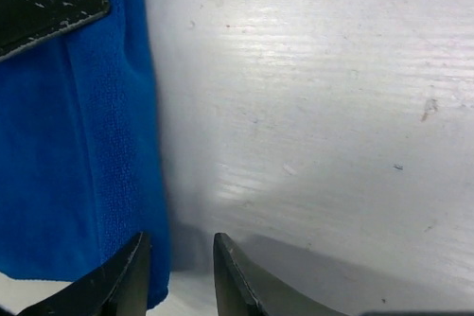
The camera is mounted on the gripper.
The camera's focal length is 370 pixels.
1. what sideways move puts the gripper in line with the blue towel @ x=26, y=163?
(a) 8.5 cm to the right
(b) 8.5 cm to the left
(b)
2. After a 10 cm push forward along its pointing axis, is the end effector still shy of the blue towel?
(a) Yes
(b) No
(b)
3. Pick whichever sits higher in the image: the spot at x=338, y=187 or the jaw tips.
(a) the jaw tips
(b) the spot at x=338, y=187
(b)
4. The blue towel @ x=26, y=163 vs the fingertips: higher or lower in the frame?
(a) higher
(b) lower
(a)
